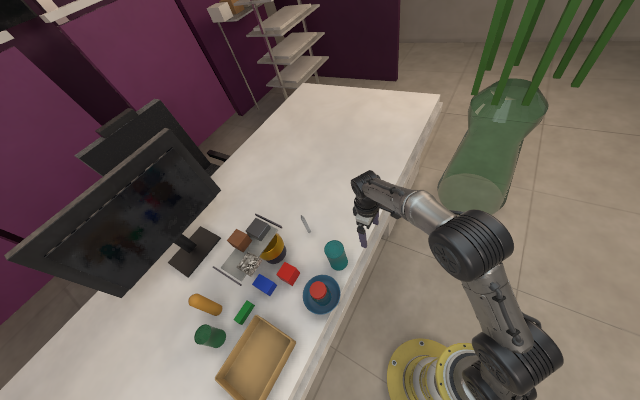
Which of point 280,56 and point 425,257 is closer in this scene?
point 425,257

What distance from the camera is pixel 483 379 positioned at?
1.482 feet

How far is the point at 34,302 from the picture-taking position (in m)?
2.171

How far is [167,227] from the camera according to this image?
1.010 metres

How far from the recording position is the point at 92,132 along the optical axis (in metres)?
1.837

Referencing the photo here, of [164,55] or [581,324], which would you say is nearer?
[581,324]

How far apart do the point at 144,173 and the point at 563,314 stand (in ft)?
7.002

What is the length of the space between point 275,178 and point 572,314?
177.7 centimetres

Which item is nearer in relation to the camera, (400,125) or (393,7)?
(400,125)

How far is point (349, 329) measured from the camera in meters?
1.497

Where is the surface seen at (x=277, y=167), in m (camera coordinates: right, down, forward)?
(-0.248, -0.190, 1.411)

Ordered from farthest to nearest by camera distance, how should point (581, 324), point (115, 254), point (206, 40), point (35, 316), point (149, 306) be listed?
1. point (206, 40)
2. point (35, 316)
3. point (581, 324)
4. point (149, 306)
5. point (115, 254)

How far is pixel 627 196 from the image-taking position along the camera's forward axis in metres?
1.612

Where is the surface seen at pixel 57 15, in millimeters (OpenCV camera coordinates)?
(-1652, -1161, 1522)

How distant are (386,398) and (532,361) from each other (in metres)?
1.256

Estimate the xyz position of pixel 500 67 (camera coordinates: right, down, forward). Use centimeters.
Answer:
(205.7, -151.0, 275.7)

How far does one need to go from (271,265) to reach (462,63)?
3377 millimetres

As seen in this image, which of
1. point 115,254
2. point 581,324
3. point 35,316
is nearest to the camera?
point 115,254

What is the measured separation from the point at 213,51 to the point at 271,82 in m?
0.762

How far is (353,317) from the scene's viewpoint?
1.533 metres

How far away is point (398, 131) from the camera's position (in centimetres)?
137.1

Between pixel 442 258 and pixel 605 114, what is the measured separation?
2.945 m

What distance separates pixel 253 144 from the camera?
63.09 inches
